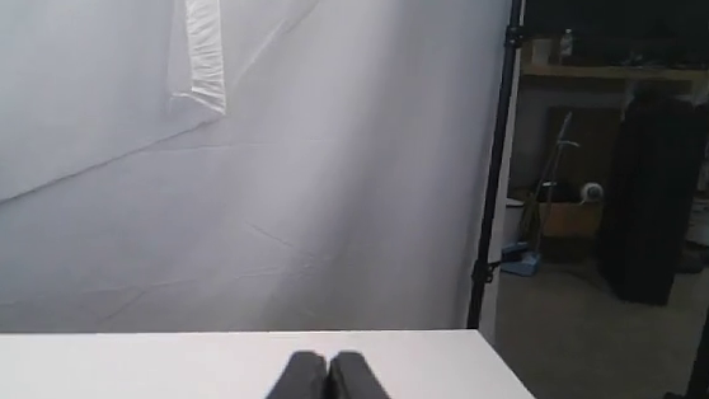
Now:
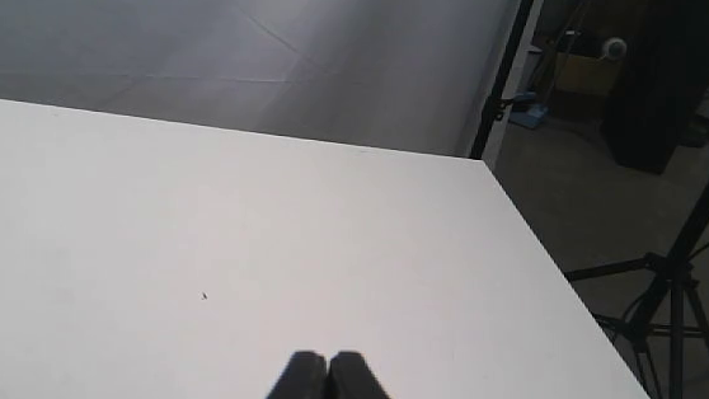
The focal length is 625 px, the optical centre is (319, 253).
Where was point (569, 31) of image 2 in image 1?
[546, 182]
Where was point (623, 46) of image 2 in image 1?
[599, 189]
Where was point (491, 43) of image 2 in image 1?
[466, 216]
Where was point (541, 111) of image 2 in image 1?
[535, 258]
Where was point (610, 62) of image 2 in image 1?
[591, 205]
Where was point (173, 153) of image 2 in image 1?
[177, 367]
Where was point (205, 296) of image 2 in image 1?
out of view
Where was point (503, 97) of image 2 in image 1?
[489, 260]
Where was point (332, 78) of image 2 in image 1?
[324, 264]
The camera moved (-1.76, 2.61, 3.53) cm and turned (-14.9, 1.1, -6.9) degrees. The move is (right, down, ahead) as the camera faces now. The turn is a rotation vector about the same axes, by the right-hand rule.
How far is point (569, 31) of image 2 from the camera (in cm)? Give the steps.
Match in image 1: (546, 182)
Lens distortion: small
With the camera's turn undone = (546, 182) rotated by (14.9, -1.1, 6.9) degrees = (563, 40)
Shift in y = 40 − 31 = 9 px, too small to triangulate
Depth ≈ 341.6 cm
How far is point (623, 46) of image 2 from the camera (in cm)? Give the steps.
Match in image 1: (599, 189)
Lens distortion: small
With the camera's turn undone = (599, 189) rotated by (14.9, -1.1, 6.9) degrees = (616, 54)
Shift in y = 54 − 46 = 8 px, too small to triangulate
Depth ≈ 345.1 cm
